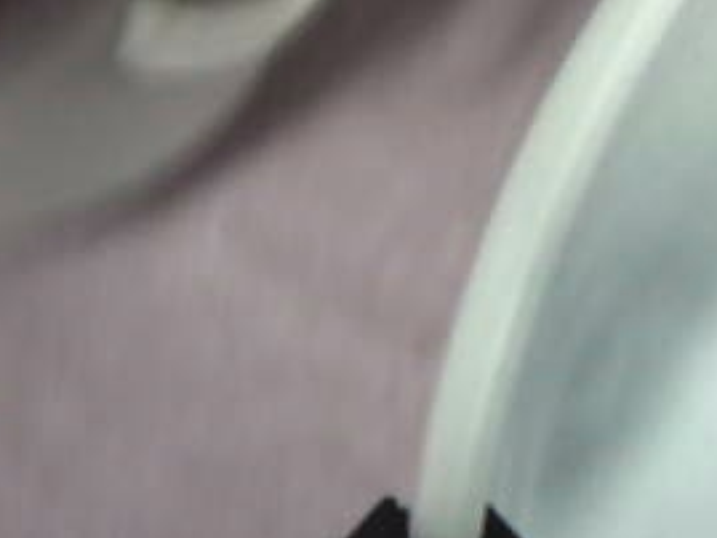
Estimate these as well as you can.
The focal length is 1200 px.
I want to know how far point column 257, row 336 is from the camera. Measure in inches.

15 in

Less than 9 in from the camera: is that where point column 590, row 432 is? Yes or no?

yes

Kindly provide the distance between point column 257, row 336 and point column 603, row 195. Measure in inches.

11 in

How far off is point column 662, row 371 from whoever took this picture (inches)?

6 in

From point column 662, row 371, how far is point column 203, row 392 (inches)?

10 in

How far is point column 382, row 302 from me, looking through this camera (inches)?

15 in

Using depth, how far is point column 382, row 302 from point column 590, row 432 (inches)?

10 in

